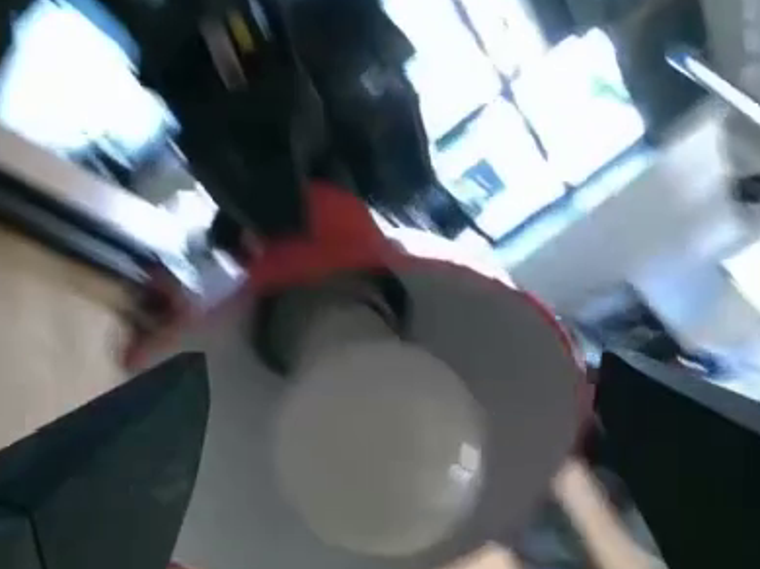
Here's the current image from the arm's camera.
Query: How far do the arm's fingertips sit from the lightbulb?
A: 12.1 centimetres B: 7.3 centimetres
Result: B
